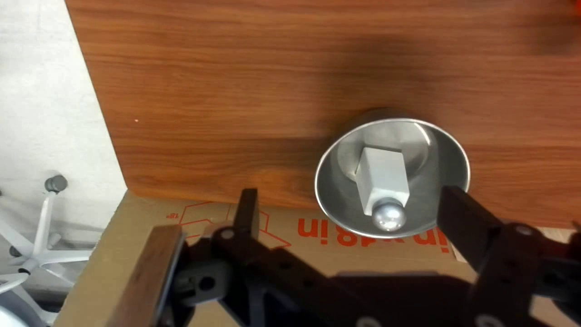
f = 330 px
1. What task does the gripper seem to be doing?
putting something in or taking it out of a metal container
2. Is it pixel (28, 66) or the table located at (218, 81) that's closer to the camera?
the table located at (218, 81)
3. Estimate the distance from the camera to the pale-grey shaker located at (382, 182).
274 mm
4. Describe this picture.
A black gripper is near a round metal container holding a white, silver-topped object at the edge of a wooden table, with cardboard below and a wheeled chair base on the pale floor.
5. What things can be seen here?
wooden table, metal bowl, white object with silver top, cardboard box, chair base, black gripper
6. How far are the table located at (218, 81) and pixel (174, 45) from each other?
45 mm
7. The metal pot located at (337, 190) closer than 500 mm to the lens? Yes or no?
yes
